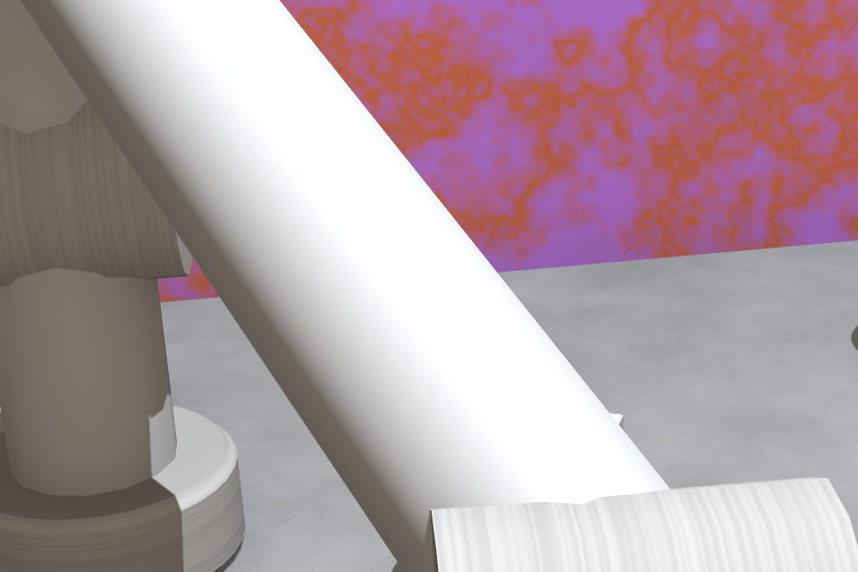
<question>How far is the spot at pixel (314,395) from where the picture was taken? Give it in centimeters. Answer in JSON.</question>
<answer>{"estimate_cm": 41.8}</answer>
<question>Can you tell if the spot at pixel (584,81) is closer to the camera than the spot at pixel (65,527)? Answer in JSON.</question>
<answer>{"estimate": false}</answer>
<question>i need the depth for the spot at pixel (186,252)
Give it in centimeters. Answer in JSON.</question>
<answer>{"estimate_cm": 61.3}</answer>
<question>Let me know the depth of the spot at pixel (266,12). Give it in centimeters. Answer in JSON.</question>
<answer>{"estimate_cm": 47.4}</answer>
